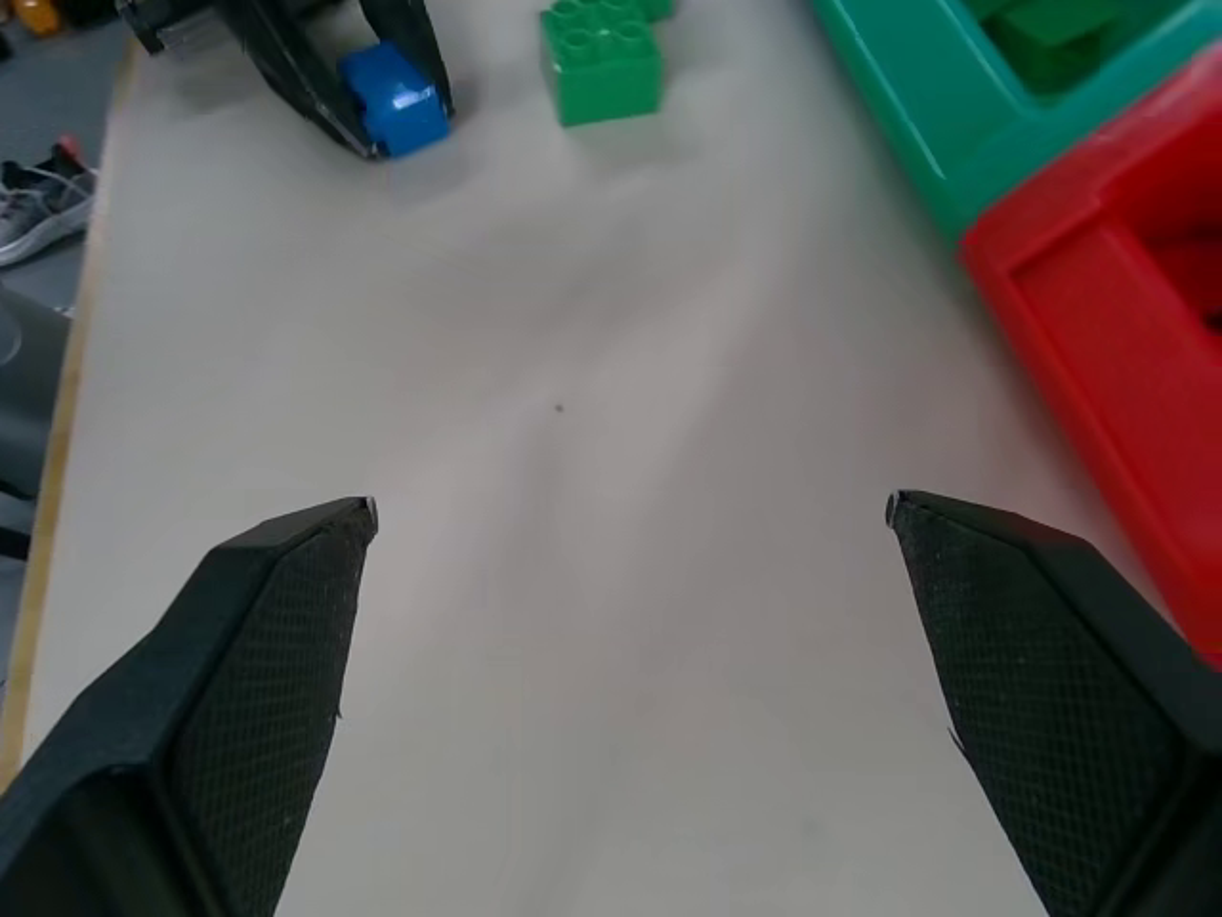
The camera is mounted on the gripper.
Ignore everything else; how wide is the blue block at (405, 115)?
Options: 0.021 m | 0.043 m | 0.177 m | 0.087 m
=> 0.021 m
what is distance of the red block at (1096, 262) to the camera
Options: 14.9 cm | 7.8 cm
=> 14.9 cm
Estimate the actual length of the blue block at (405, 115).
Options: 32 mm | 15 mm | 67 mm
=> 32 mm
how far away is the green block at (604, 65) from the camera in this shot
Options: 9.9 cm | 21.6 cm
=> 21.6 cm
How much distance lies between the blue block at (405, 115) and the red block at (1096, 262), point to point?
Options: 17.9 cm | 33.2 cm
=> 17.9 cm
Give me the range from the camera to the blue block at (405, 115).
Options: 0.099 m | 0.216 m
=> 0.216 m
